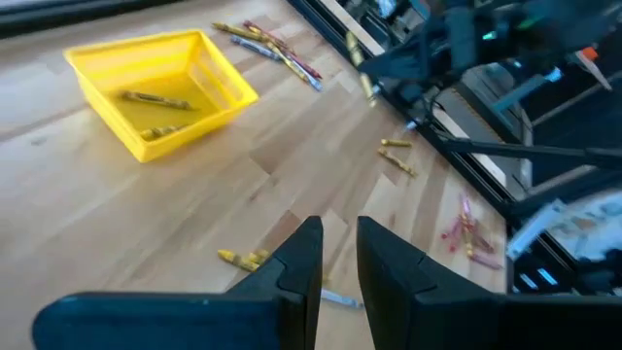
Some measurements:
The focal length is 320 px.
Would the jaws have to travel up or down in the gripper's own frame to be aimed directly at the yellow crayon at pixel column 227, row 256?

down

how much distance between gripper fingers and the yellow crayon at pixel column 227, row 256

23.6 centimetres

